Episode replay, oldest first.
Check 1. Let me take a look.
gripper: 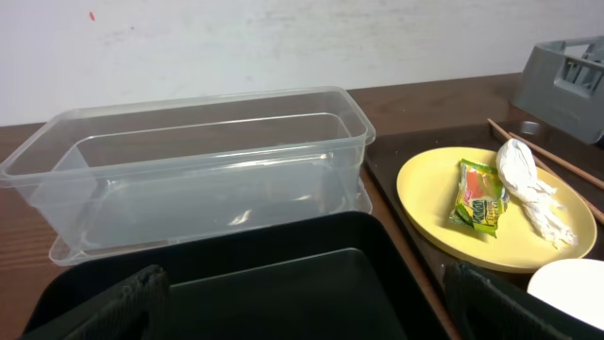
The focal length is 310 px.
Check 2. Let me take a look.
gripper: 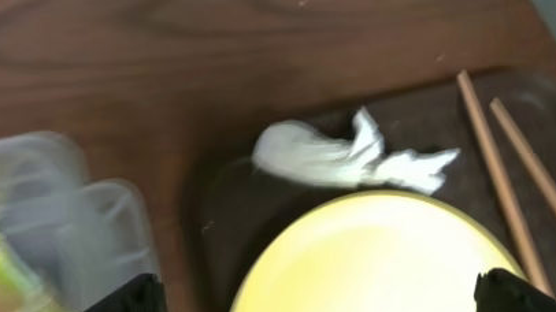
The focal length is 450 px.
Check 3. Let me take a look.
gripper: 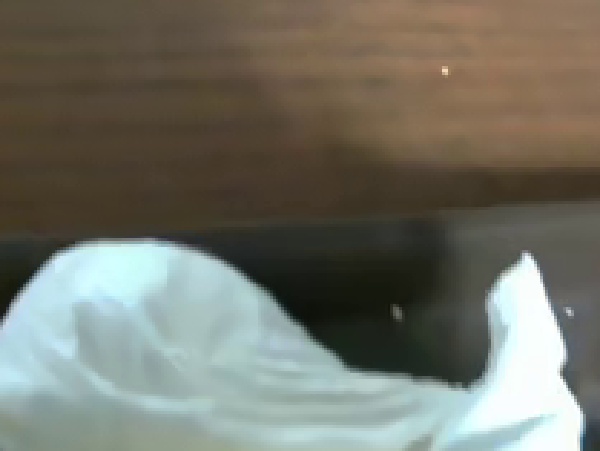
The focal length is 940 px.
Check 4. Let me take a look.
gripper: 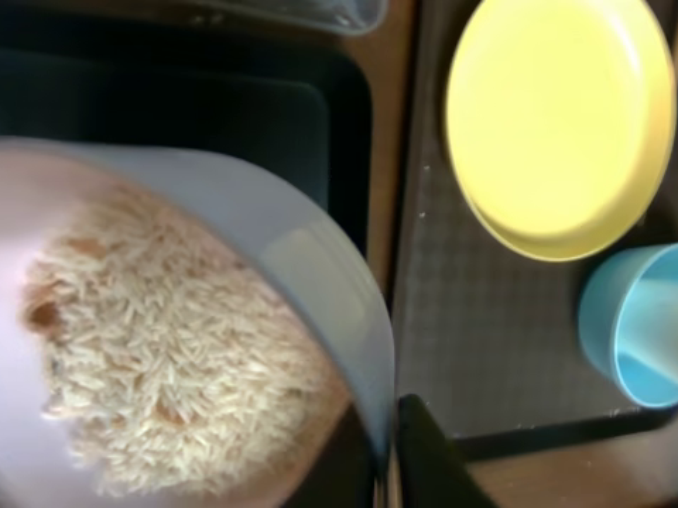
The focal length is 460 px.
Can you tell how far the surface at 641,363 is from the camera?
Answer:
Around 316 mm.
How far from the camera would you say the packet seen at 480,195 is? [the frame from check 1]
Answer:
That's 333 mm.
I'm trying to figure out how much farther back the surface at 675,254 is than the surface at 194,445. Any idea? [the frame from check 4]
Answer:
By about 165 mm.
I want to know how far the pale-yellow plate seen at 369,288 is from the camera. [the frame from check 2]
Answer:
Approximately 272 mm.
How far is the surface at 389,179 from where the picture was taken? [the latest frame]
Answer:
Roughly 269 mm from the viewpoint.
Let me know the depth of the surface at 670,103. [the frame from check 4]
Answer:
Depth: 298 mm.
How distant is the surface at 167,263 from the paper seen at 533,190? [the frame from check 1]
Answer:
It's about 366 mm.
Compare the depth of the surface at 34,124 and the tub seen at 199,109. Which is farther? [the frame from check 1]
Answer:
The surface at 34,124 is further.
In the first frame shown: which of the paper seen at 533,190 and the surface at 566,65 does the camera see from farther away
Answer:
Probably the surface at 566,65.
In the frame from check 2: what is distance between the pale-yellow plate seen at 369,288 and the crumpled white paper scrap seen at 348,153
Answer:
Around 84 mm, point to point.
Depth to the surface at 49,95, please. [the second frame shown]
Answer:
Roughly 306 mm.
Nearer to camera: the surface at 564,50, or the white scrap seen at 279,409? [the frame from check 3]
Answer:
Closer: the white scrap seen at 279,409
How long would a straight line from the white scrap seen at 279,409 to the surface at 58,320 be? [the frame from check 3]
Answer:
Estimated: 32 mm.
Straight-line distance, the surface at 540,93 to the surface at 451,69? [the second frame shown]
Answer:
About 70 mm.
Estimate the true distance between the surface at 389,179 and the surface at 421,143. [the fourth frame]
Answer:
Best guess: 30 mm.
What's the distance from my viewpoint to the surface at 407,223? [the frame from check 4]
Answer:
That's 277 mm.
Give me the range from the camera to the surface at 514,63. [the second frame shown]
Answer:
Close to 337 mm.
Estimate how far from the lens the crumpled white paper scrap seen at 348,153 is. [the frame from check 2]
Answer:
285 mm.
